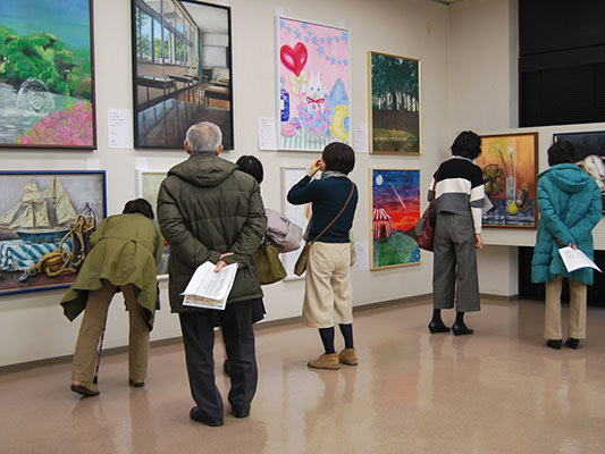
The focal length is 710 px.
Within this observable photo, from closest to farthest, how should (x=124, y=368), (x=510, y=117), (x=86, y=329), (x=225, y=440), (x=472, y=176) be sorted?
(x=225, y=440) → (x=86, y=329) → (x=124, y=368) → (x=472, y=176) → (x=510, y=117)

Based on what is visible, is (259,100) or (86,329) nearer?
(86,329)

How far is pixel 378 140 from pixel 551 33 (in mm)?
2446

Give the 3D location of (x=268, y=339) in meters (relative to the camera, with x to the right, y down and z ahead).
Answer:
(-0.32, 1.05, 6.58)

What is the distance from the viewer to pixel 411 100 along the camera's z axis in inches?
346

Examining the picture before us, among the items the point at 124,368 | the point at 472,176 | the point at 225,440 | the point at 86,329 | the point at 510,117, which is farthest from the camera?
the point at 510,117

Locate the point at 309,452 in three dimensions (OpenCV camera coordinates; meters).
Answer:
(0.04, 1.19, 3.75)

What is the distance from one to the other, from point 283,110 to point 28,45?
105 inches

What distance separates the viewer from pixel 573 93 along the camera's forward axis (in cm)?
838

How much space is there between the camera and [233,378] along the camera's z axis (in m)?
4.31

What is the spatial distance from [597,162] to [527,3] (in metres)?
2.30

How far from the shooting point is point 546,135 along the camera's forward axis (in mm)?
8089

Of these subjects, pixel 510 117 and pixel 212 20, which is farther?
pixel 510 117

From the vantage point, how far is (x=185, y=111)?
6.42m

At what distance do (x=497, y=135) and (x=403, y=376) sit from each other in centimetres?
420

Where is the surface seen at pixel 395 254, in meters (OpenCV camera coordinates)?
(1.13, 0.34, 8.62)

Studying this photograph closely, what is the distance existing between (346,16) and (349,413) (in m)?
5.10

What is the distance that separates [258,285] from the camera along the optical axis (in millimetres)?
4212

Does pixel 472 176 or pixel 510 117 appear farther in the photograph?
pixel 510 117

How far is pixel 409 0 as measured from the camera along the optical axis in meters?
8.82

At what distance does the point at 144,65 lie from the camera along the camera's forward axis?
241 inches

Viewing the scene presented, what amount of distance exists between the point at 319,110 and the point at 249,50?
3.58 feet

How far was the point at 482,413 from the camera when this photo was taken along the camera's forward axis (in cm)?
438
